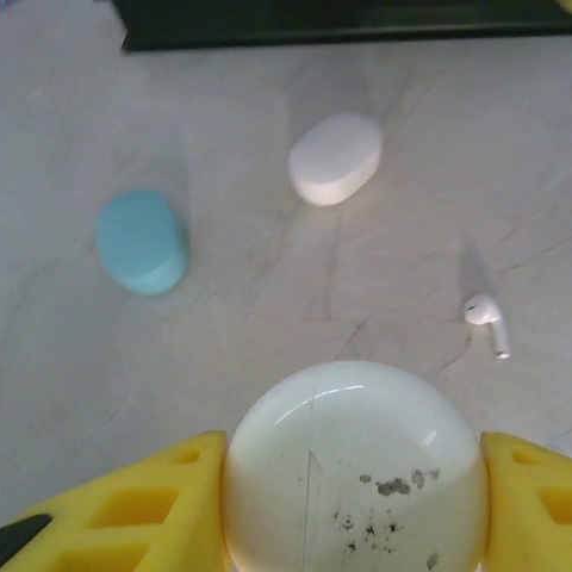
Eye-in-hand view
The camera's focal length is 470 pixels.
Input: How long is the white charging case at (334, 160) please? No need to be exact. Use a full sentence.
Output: At full length, the white charging case at (334, 160) measures close to 6 cm.
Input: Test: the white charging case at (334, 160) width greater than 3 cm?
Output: yes
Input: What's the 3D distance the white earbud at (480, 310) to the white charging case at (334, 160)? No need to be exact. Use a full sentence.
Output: The Euclidean distance from the white earbud at (480, 310) to the white charging case at (334, 160) measures 11 cm.
